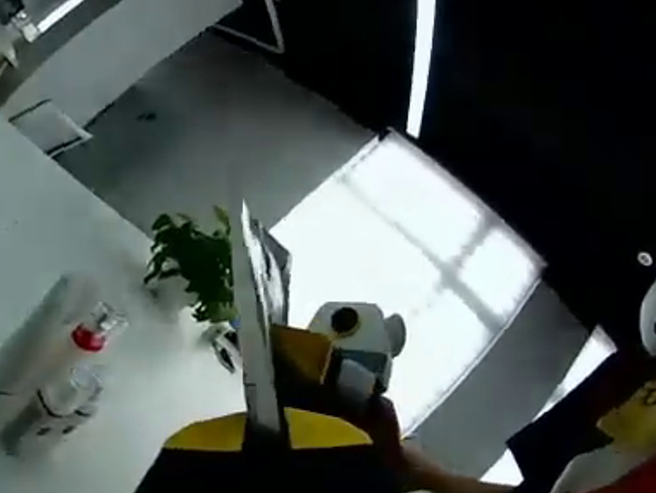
For the log: distance between pixel (x=78, y=216) and pixel (x=193, y=12) in feet? A rough figure will do. Just the number.
8

Estimate the distance from the camera to pixel (x=66, y=62). Answer in feet. A rough figure will do. Just the number.
6

Is pixel (x=78, y=216) less than 4 feet away from where the picture was taken? (Y/N)
Y.

Which is closest to the camera between pixel (x=128, y=171) and pixel (x=207, y=362)?
pixel (x=207, y=362)

Distance of pixel (x=520, y=419) from camera < 4 feet? (Y/N)
N.

